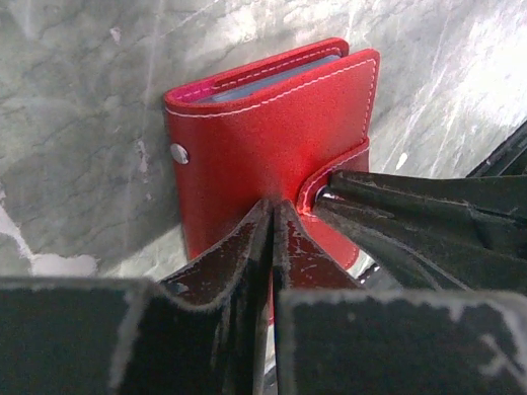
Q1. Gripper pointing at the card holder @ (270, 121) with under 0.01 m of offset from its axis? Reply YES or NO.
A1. NO

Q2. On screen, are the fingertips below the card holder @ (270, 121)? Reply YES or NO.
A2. YES.

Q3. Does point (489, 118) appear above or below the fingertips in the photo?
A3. In the photo, point (489, 118) is above the fingertips.

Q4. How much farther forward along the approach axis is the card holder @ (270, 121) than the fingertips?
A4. Still 8 mm.

